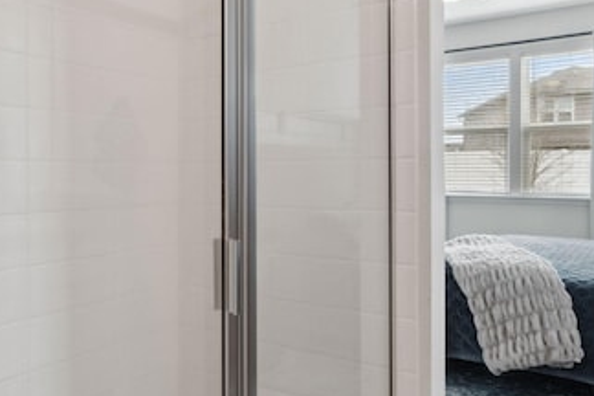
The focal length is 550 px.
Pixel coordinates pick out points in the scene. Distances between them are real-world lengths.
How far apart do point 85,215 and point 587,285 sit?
2.36 metres

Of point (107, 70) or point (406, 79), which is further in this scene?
point (406, 79)

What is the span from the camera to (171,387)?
124 cm

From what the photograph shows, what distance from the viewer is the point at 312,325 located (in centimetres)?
138

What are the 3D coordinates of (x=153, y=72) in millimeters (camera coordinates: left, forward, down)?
(333, 1246, -291)

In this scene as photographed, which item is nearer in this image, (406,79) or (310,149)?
(310,149)

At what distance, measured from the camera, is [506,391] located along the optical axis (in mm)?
2952

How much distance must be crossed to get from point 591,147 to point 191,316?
4.89 m

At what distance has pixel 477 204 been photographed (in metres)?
5.73

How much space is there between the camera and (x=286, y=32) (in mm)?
1231

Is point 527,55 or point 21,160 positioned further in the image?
point 527,55

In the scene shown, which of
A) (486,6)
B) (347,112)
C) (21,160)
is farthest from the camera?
(486,6)

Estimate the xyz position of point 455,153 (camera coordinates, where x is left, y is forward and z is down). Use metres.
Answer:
(-1.65, 5.83, -0.48)

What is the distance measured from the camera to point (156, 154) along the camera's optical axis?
123 cm

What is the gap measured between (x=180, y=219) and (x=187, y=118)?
219 millimetres

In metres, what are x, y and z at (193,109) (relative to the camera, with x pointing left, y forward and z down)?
(0.22, 1.14, -0.19)

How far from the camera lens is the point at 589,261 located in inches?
126

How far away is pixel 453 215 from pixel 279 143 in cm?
495

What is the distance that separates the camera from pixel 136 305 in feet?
4.27

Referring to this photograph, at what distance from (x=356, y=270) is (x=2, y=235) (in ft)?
2.86

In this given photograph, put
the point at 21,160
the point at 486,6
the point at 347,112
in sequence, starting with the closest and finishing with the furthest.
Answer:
the point at 21,160, the point at 347,112, the point at 486,6

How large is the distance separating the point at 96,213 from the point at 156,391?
428 mm

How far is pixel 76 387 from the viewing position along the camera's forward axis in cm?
129
